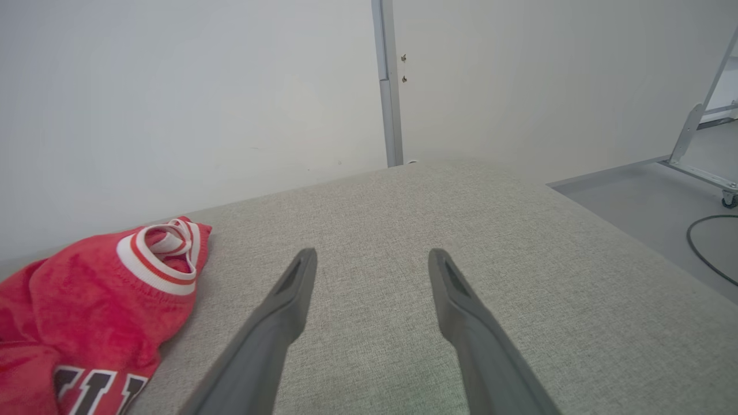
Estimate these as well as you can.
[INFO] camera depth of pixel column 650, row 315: 17.4 cm
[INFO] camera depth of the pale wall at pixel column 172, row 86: 42.3 cm
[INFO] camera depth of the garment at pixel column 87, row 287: 16.3 cm
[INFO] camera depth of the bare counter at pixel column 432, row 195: 32.0 cm
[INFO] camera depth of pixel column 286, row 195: 37.1 cm
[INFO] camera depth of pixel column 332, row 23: 44.6 cm
